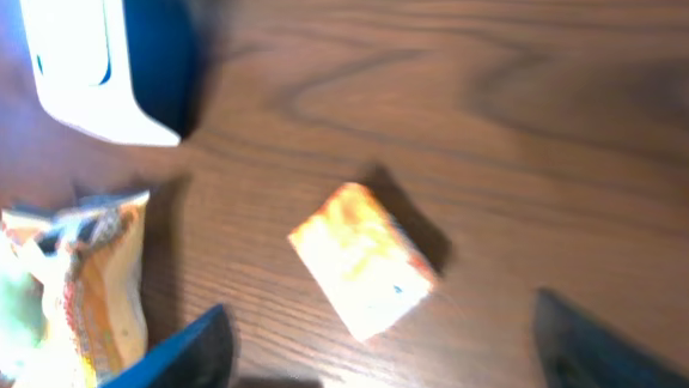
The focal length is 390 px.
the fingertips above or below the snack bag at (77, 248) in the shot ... below
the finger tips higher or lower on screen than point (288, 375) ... higher
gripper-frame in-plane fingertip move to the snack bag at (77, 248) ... left by 7.3 in, down by 2.5 in
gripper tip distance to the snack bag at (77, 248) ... 9.3 in
